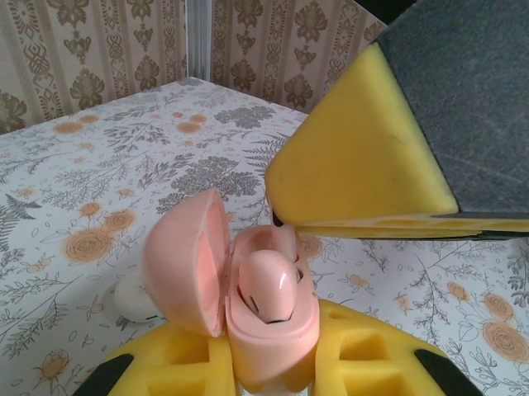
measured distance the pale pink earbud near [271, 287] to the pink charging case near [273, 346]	1.1 cm
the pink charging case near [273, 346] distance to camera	6.2 cm
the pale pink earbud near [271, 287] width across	1.3 cm
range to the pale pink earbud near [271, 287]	6.5 cm
